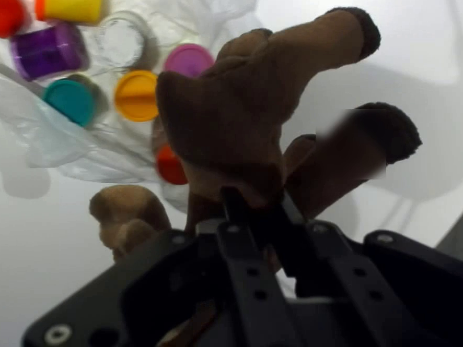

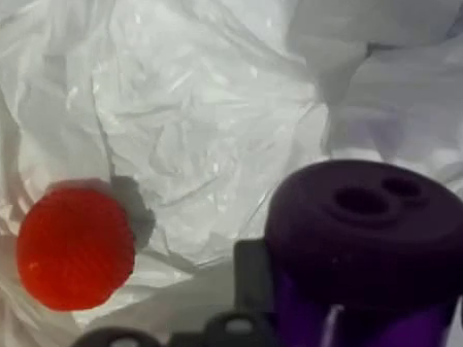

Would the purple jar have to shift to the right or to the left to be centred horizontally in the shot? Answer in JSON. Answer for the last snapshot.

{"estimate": "left"}

